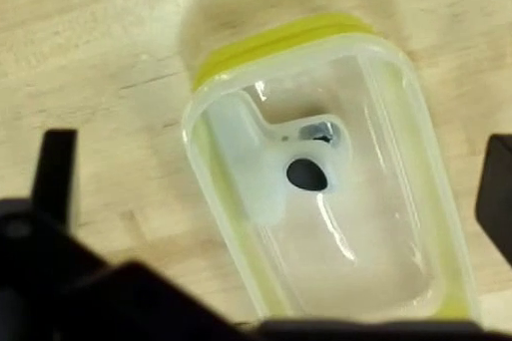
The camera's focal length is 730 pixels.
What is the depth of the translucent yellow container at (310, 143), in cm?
41.5
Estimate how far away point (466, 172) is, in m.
0.427
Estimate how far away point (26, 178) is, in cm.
44.2
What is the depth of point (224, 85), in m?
0.395
